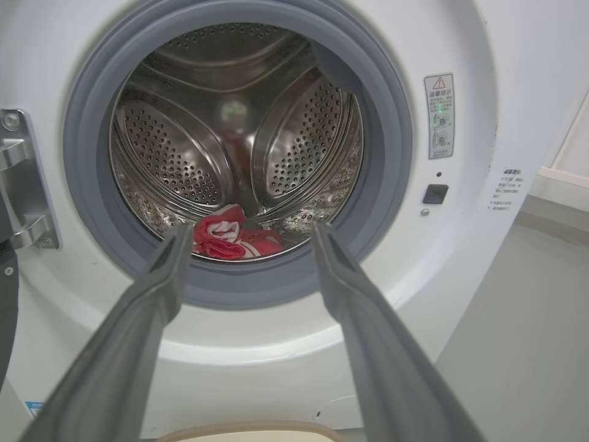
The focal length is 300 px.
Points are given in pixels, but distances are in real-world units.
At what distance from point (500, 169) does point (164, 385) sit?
0.489 m

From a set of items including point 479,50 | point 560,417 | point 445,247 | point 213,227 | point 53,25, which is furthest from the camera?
point 560,417

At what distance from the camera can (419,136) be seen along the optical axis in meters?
0.312

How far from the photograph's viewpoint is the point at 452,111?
0.998 ft

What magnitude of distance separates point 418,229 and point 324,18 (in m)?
0.246

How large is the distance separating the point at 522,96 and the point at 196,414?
0.573 meters

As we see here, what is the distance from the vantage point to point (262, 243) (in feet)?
1.764

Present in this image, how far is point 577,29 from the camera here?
0.875 feet

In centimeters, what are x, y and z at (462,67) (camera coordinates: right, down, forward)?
(15.0, -13.8, 28.1)

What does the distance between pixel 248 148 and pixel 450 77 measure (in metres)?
0.460

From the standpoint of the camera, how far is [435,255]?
38.1cm

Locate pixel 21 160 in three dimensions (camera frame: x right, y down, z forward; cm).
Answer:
(-24.1, -5.3, 23.7)

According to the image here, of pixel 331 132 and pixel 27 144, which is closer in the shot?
pixel 27 144

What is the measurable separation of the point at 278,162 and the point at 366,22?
469 mm

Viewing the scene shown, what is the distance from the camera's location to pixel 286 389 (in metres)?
0.459

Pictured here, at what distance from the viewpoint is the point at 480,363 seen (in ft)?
2.505

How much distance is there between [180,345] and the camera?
0.395 metres

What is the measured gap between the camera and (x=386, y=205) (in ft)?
1.132

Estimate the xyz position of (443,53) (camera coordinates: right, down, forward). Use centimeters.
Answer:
(13.0, -14.7, 27.4)

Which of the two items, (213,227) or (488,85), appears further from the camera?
(213,227)

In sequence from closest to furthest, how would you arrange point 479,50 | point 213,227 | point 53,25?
point 53,25
point 479,50
point 213,227

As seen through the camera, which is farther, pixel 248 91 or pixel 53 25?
pixel 248 91

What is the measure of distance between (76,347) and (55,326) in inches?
1.47
